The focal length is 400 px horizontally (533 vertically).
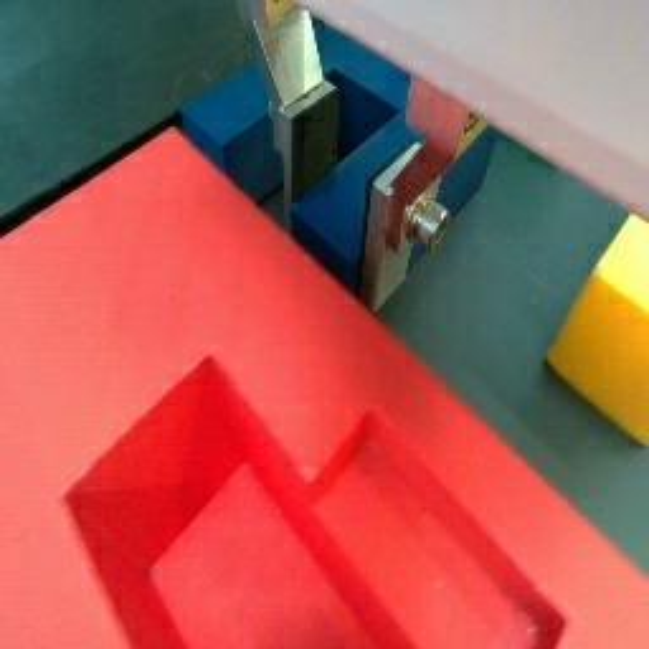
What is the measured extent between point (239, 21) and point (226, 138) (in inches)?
3.36

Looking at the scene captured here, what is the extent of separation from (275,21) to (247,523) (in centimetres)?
12.0

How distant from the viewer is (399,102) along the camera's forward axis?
0.652 feet

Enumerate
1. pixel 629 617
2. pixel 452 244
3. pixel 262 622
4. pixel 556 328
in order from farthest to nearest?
1. pixel 452 244
2. pixel 556 328
3. pixel 262 622
4. pixel 629 617

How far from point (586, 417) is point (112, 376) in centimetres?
14.7

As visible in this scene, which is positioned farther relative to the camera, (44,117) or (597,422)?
(44,117)

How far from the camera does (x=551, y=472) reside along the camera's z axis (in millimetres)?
127

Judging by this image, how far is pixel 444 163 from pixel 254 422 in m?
0.081

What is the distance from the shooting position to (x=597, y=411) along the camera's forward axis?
137 millimetres

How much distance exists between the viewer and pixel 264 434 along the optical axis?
83 mm

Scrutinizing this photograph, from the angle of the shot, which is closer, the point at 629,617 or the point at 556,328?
the point at 629,617

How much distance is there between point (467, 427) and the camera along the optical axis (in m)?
0.077

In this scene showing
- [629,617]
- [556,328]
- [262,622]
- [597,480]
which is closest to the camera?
[629,617]

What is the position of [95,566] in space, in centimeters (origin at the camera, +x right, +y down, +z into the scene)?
(-3.9, 3.1, 6.8)

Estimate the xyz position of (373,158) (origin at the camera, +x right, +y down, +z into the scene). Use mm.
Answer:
(25, -56, 174)

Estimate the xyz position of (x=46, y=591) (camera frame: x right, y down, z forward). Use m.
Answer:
(-0.045, 0.033, 0.066)

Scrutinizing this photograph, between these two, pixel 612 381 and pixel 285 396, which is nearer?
pixel 285 396

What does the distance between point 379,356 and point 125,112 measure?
0.611 ft

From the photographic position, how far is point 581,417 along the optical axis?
0.447ft

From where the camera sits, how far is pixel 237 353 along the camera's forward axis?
86 mm

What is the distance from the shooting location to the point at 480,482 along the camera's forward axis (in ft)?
0.236

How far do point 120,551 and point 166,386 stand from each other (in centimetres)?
3.5

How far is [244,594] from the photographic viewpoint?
0.107 metres
